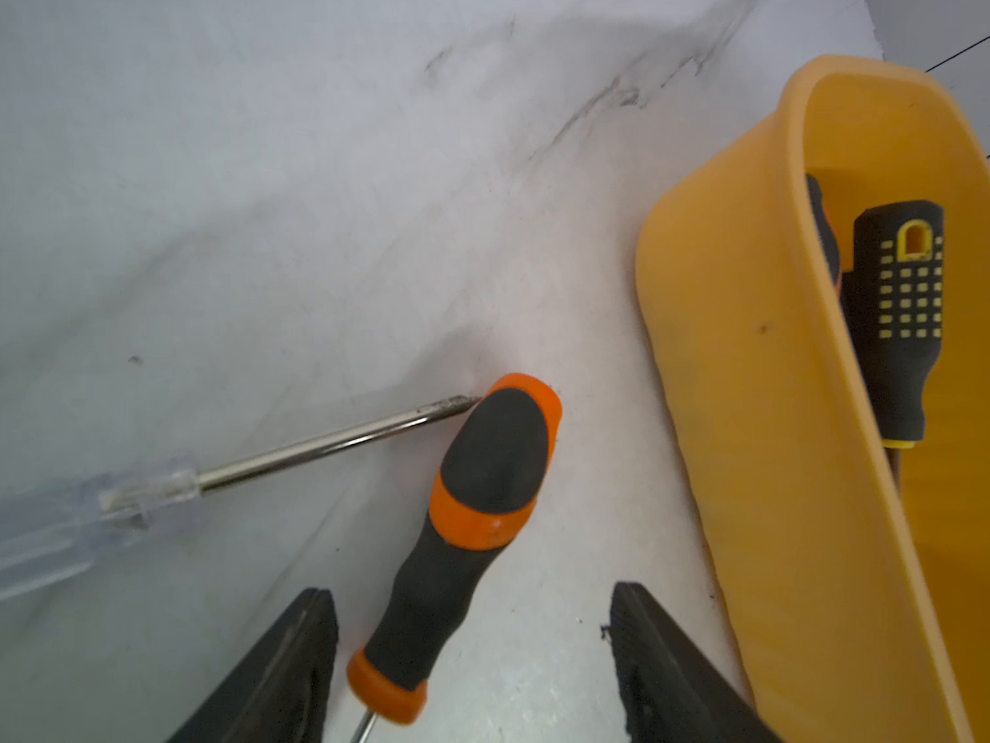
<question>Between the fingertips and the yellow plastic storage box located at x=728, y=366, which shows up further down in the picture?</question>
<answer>the fingertips</answer>
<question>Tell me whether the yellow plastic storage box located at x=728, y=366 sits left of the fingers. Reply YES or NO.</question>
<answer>NO</answer>
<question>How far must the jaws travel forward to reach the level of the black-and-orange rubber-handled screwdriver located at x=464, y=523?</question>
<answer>around 0.9 centimeters</answer>
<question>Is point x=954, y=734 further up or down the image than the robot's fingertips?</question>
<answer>down</answer>
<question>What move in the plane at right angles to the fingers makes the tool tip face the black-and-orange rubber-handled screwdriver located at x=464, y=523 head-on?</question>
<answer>0.2 centimeters to the right / 1.2 centimeters up</answer>
